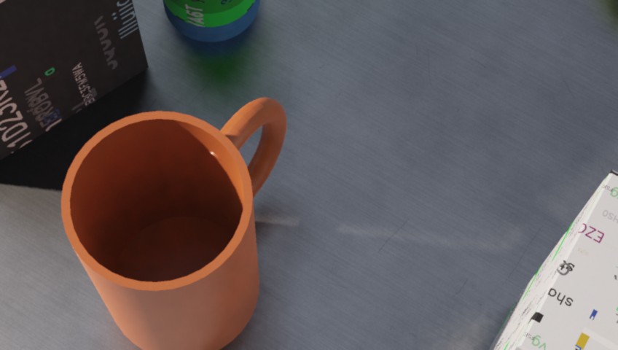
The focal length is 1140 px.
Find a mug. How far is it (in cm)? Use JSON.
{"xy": [173, 222], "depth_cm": 50.6}
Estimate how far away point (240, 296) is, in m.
0.447
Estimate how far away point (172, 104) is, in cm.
53.1
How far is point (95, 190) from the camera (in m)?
0.429
